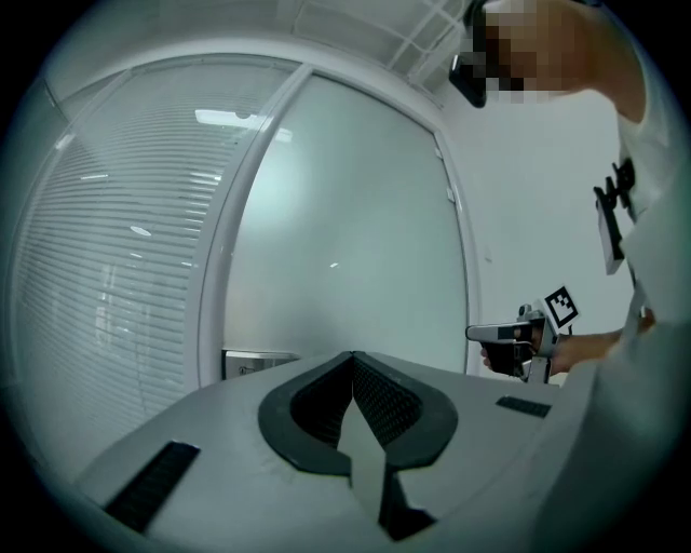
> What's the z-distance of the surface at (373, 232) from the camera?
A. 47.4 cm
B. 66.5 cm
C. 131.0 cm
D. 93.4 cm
A
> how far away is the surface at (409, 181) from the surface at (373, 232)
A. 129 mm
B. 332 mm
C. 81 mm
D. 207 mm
B
